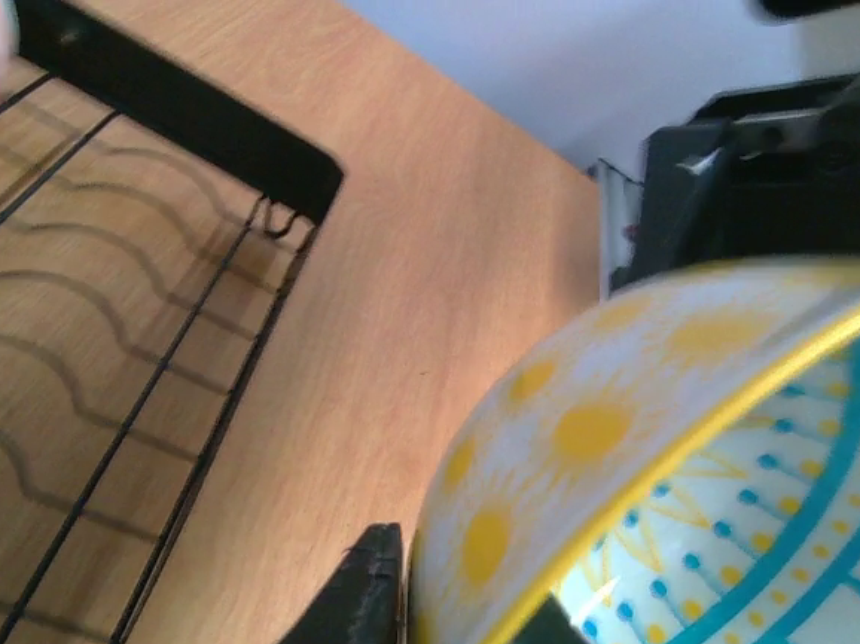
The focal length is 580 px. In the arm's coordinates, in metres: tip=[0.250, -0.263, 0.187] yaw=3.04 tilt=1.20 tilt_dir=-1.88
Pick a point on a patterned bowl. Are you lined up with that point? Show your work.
Patterned bowl: at (616, 446)
Going straight down, the gripper lands at: (434, 555)
Gap right in the picture ≈ -0.006 m (measured in the arm's xy plane; from this camera angle, the point appears right of the landing spot)
Gap up in the picture ≈ -0.007 m (measured in the arm's xy plane; from this camera angle, the point appears above the landing spot)
Picture right, in the arm's axes = (cos(yaw), sin(yaw)) = (cos(3.04), sin(3.04)) = (-0.995, 0.101)
Picture up, in the arm's axes = (-sin(yaw), cos(yaw)) = (-0.101, -0.995)
Move = gap right × picture right + gap up × picture up = -0.006 × (-0.995, 0.101) + (-0.007) × (-0.101, -0.995) = (0.007, 0.006) m
Target = tip + move = (0.250, -0.263) + (0.007, 0.006) = (0.257, -0.257) m
Distance to move = √(0.007² + 0.006²) = 0.009 m
Lined up (within 0.02 m)? 0.009 < 0.02, so yes
